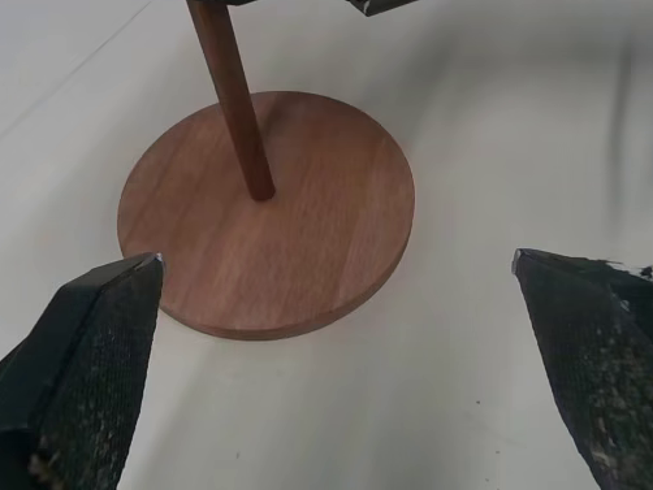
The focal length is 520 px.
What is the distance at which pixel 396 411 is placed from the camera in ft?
0.634

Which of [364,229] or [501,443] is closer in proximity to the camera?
[501,443]

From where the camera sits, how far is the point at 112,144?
0.279 metres

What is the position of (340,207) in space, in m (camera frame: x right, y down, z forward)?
(0.006, -0.017, 0.235)

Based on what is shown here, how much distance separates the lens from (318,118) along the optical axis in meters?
0.264

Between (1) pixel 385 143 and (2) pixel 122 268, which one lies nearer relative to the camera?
(2) pixel 122 268

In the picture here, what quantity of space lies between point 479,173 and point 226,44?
0.142 meters

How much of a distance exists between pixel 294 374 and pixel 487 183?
0.415 feet

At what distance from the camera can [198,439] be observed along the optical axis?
7.58 inches

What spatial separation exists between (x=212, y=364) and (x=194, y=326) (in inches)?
0.69

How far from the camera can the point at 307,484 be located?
0.182 metres

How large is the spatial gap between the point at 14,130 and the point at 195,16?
8.28 inches

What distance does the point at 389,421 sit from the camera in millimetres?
191

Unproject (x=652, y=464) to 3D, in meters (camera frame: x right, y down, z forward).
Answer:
(0.041, 0.028, 0.068)

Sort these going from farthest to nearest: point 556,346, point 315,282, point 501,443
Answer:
point 315,282 > point 501,443 > point 556,346

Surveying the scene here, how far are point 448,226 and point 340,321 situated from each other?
0.067 metres

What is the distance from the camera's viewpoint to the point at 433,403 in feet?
0.635

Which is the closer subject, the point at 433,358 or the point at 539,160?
the point at 433,358

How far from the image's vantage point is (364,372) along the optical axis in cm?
20.2

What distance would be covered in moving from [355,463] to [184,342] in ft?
0.275

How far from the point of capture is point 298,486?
0.182 metres

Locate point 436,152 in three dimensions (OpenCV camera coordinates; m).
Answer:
(0.055, -0.046, 0.258)

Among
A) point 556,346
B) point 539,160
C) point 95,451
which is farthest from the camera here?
point 539,160
